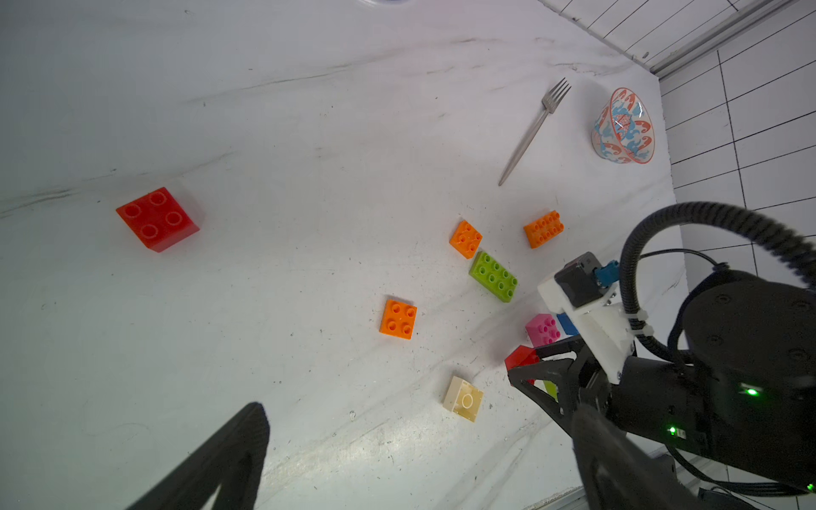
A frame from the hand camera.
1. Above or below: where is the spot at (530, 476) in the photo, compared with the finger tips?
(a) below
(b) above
a
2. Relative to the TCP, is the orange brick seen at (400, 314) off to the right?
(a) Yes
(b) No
b
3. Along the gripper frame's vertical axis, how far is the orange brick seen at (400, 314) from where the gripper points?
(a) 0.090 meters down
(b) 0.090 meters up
a
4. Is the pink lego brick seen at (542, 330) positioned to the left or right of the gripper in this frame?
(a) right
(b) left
a
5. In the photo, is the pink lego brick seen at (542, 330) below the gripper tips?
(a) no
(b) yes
a
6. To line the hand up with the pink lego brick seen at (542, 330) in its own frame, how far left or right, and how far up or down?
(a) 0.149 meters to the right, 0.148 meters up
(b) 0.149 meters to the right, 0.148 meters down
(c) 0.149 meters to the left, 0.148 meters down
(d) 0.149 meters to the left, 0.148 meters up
b
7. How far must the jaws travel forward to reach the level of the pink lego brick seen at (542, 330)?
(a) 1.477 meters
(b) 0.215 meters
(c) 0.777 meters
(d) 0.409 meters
b
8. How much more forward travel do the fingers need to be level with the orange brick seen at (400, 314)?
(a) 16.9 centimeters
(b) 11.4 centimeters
a
